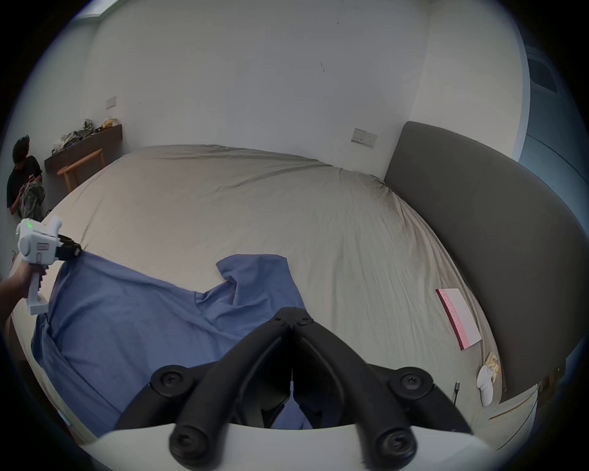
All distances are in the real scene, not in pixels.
As the crow flies, the spot at pixel <375, 357> to the spot at pixel <274, 286> is 24 centimetres.
The direct distance between the spot at pixel <378, 167> and the spot at pixel <257, 167> works out to 90 centimetres.
Ranking the spot at pixel <399, 109> and the spot at pixel <274, 286> by depth, the farther comes out as the spot at pixel <399, 109>.
The camera sees the spot at pixel <164, 248> at a depth of 34 centimetres.
Measured from the camera, the spot at pixel <318, 288> is 35 centimetres away.
Along the camera's viewing axis, the spot at pixel <257, 167> is 81 centimetres out.
The picture puts the spot at pixel <378, 167> at a depth of 115 centimetres.
The vector from the spot at pixel <164, 248> to the spot at pixel <399, 109> has a length of 146 centimetres.
